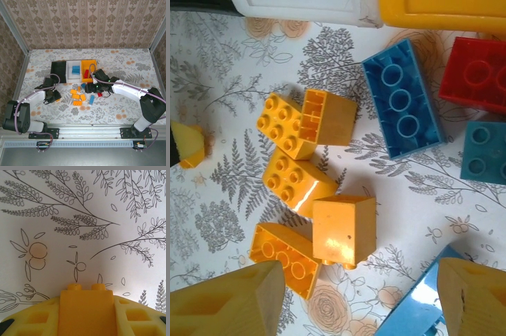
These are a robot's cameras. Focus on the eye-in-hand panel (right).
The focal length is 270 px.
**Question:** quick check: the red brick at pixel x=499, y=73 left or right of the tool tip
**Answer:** Right

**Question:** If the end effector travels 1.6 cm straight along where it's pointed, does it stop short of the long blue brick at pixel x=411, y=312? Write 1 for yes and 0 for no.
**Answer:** 1

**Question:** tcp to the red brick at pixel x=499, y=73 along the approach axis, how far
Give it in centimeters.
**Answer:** 7.1 cm

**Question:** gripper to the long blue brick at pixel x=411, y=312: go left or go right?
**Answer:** Right

